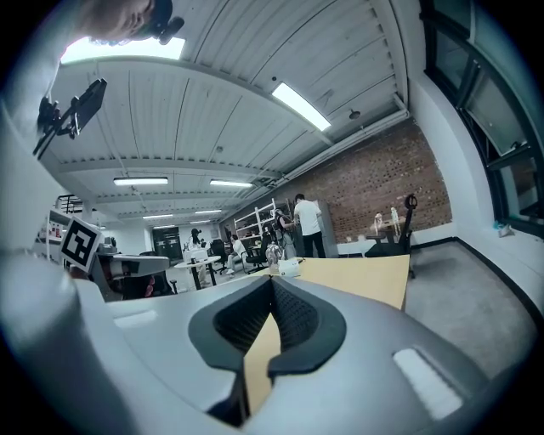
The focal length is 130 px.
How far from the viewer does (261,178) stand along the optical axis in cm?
421.1

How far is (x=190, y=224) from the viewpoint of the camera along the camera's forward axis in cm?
486.2

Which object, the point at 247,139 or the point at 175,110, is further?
the point at 247,139

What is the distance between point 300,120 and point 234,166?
1911 mm

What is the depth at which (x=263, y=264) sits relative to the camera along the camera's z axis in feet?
12.097

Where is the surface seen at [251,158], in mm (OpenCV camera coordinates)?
(-491, -1335, 2920)

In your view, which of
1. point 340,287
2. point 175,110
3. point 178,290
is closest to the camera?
point 340,287

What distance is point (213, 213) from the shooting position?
17.767ft

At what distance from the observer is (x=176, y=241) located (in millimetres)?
4560

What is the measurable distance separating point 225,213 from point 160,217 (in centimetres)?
269.4

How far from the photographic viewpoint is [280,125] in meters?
2.046

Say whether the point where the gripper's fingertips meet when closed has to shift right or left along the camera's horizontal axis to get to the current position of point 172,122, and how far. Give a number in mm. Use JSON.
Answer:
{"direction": "left", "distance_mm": 1466}

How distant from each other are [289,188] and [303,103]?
9.090 feet

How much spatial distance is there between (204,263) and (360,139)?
155.17 inches

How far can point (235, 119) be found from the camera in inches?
67.18

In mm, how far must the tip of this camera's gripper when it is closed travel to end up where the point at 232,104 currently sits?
2139

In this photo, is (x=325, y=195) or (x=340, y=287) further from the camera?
(x=325, y=195)

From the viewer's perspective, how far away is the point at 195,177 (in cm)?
307.2

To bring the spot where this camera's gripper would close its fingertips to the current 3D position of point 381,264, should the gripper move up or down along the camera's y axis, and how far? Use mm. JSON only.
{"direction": "down", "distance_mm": 222}

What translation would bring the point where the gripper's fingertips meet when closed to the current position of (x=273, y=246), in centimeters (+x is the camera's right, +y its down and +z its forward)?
(2.0, 20.4, 87.5)

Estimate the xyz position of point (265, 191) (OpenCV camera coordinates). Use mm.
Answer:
(-226, -841, 4757)

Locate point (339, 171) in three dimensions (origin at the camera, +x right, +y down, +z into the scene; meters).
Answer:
(1.635, -1.031, 2.797)

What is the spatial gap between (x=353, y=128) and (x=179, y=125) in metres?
3.382

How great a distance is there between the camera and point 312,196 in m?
3.429

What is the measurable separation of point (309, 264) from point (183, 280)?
3956 millimetres

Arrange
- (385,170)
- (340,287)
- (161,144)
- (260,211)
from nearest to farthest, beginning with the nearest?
1. (340,287)
2. (161,144)
3. (385,170)
4. (260,211)

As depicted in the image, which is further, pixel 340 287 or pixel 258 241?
pixel 258 241
